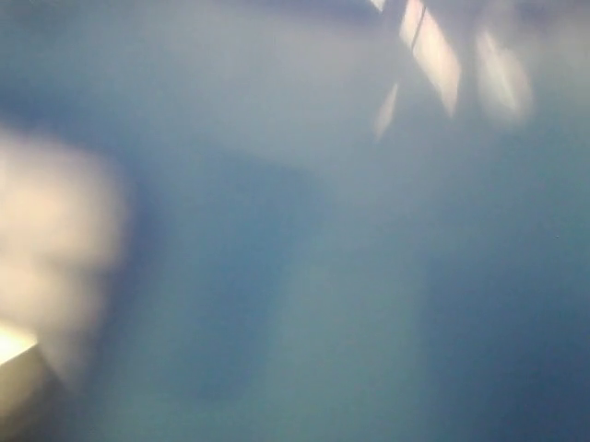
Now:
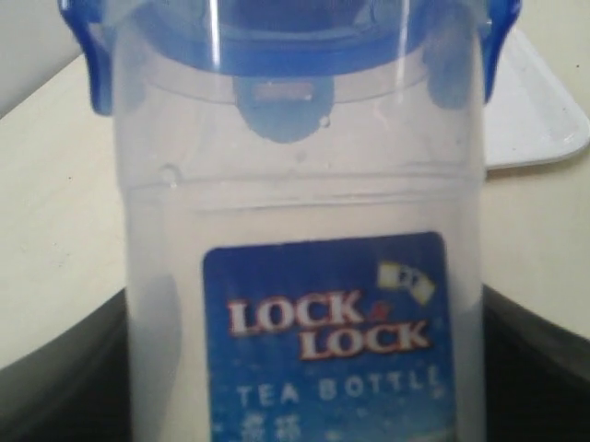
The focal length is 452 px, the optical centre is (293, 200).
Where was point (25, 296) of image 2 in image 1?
out of view
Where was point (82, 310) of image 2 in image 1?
out of view
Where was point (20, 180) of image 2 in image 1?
out of view
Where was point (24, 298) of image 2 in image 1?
out of view
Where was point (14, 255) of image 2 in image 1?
out of view
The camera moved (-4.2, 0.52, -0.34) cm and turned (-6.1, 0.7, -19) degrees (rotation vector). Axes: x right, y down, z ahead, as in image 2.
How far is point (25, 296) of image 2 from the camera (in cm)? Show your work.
In image 1: out of view, so can't triangulate
Estimated depth ≈ 25.1 cm
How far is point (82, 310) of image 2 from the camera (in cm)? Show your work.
In image 1: out of view, so can't triangulate
Estimated depth ≈ 23.5 cm
